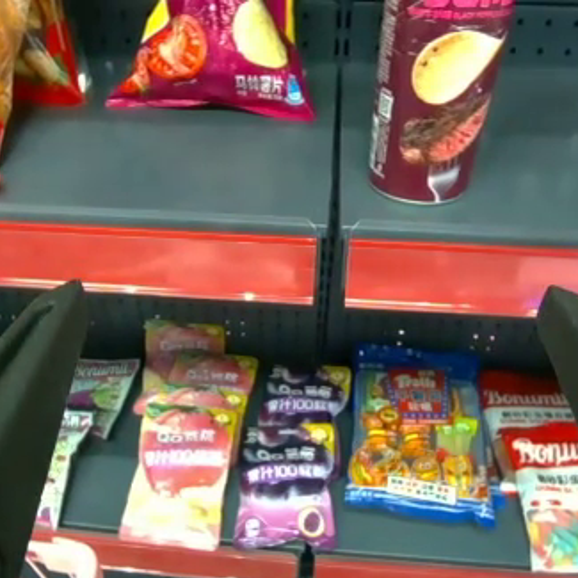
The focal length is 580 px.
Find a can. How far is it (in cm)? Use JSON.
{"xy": [441, 34], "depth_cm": 29.5}
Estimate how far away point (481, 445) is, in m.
0.674
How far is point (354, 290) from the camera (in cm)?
33.9
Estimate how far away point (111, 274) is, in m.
0.351
